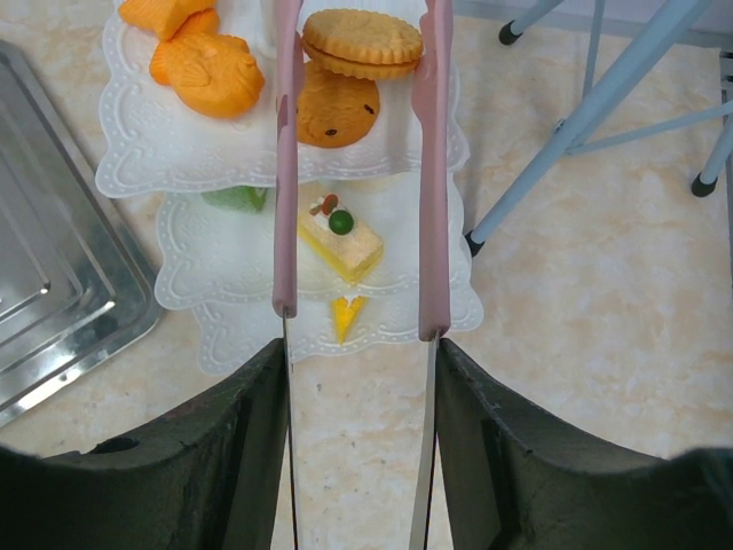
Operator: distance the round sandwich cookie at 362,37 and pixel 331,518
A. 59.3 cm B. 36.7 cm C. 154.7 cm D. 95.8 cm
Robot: B.
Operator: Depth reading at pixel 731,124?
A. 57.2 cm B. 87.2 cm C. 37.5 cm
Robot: C.
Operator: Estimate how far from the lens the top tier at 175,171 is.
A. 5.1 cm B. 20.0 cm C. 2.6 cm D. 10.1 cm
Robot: B.
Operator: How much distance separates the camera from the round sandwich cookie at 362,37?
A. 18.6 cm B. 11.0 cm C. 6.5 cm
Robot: A.
